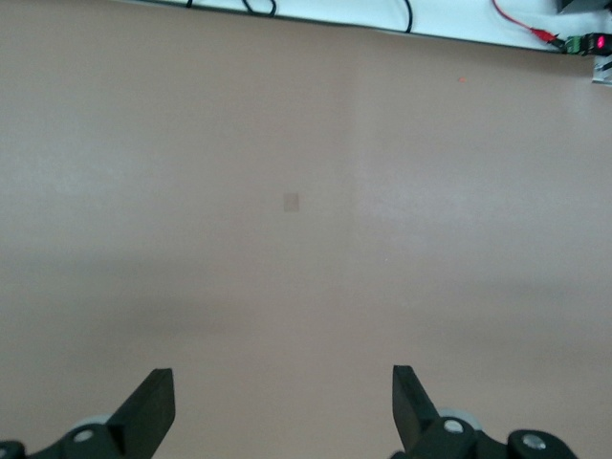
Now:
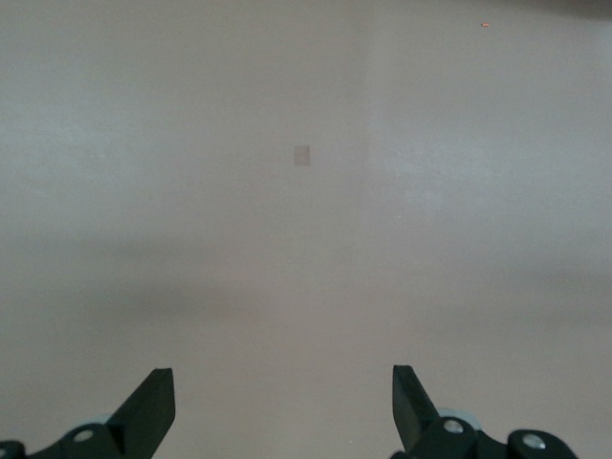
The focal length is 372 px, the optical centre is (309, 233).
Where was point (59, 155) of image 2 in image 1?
[57, 203]
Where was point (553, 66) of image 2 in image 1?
[526, 117]
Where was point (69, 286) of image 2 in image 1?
[62, 331]
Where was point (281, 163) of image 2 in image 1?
[271, 210]
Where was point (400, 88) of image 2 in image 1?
[384, 138]
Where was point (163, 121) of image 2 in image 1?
[157, 171]
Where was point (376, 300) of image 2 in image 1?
[365, 341]
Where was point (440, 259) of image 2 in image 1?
[426, 300]
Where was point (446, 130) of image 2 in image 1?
[428, 177]
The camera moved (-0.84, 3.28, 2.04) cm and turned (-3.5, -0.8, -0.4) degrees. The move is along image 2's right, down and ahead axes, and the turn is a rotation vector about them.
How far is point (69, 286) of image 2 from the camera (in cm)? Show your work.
Match in image 1: (62, 331)
Lens distortion: small
With the camera's turn undone = (62, 331) rotated by (3.5, 0.8, 0.4) degrees = (72, 305)
Parallax in y = 305 - 286 = 19 px
Pixels from centre = 305 - 233 = 72 px
Depth = (focal length × move down - pixels from centre × move ahead) / parallax = (372 × 3.28 - 72 × 2.04) / 19 = (1220.16 - 146.88) / 19 = 1073.28 / 19 = 56.5 cm
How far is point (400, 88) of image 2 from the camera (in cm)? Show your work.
Match in image 1: (384, 138)
Lens distortion: small
With the camera's turn undone = (384, 138) rotated by (3.5, 0.8, 0.4) degrees = (392, 114)
Parallax in y = 114 - 88 = 26 px
Pixels from centre = 114 - 233 = -119 px
Depth = (focal length × move down - pixels from centre × move ahead) / parallax = (372 × 3.28 - (-119) × 2.04) / 26 = (1220.16 - (-242.76)) / 26 = 1462.92 / 26 = 56.3 cm
